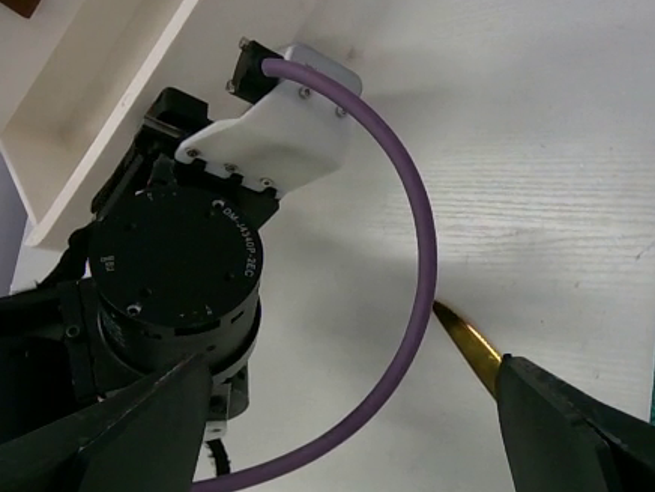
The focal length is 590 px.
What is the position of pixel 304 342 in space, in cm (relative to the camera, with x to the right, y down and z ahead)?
(-1.7, 7.2, 44.2)

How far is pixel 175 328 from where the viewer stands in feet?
0.616

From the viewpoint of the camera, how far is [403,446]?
1.222 feet

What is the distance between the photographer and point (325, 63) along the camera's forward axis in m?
0.260

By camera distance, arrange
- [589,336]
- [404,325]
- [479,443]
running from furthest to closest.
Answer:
[404,325]
[479,443]
[589,336]

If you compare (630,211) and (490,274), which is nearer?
(630,211)

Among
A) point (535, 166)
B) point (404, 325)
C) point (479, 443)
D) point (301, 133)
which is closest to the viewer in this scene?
point (301, 133)

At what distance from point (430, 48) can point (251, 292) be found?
11.99 inches

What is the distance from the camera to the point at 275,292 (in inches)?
18.58

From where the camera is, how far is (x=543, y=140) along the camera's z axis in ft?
1.201

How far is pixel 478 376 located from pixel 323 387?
0.389ft

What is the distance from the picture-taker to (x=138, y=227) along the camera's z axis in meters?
0.200

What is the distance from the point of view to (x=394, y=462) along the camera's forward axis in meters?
0.373

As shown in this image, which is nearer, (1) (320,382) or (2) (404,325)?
(2) (404,325)

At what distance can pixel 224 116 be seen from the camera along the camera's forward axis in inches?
16.69

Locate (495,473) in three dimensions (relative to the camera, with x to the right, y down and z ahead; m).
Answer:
(0.097, 0.132, 0.332)

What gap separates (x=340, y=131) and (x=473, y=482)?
0.219 m

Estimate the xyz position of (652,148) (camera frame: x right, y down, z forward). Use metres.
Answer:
(0.181, -0.054, 0.325)

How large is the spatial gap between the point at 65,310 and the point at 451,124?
28.1cm

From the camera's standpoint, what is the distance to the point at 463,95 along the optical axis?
0.410 meters

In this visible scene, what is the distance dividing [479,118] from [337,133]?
170mm

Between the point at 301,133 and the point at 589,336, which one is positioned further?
the point at 589,336

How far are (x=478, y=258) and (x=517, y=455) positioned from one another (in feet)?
0.844
